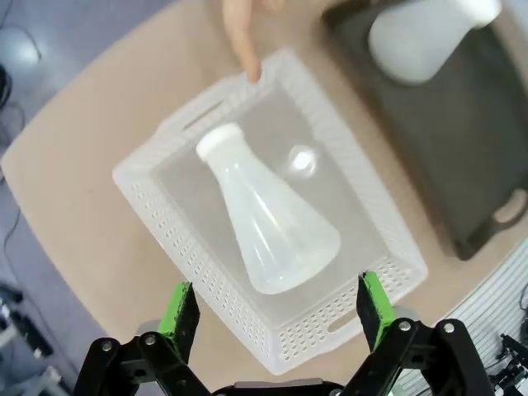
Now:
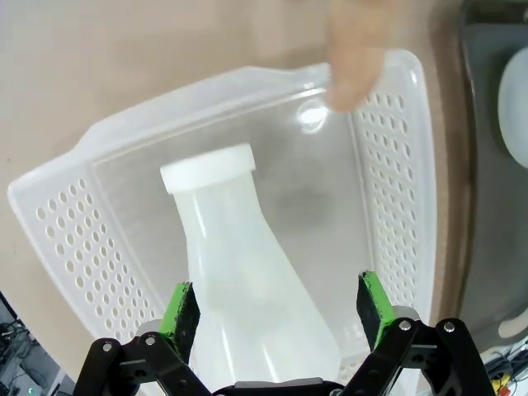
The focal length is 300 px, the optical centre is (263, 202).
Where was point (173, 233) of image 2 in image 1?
[210, 199]
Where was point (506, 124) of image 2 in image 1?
[388, 61]
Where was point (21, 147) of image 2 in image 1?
[100, 177]
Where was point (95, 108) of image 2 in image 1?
[147, 138]
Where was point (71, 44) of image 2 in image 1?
[122, 107]
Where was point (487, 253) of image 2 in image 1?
[432, 152]
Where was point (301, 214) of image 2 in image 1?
[282, 161]
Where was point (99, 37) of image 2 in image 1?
[139, 99]
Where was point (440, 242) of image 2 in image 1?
[387, 153]
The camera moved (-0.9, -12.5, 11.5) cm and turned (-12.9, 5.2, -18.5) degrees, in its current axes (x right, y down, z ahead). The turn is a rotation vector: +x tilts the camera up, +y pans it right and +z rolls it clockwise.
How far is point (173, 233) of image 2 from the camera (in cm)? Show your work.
Match in image 1: (210, 199)
Lens distortion: small
Without the rotation = (210, 199) rotated by (12.9, -5.2, 18.5) degrees = (195, 108)
Parallax in y = 108 − 233 = -125 px
Pixels from centre = 108 − 202 = -94 px
Depth = (focal length × move down − pixels from centre × move ahead) ÷ parallax = (300 × (-12.5) − (-94) × 11.5) ÷ (-125) = (-3750 − (-1081)) ÷ (-125) = -2669 ÷ (-125) = 21.4 cm
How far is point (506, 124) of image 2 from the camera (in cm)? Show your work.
Match in image 1: (388, 61)
Lens distortion: too large to triangulate
Depth ≈ 17.5 cm
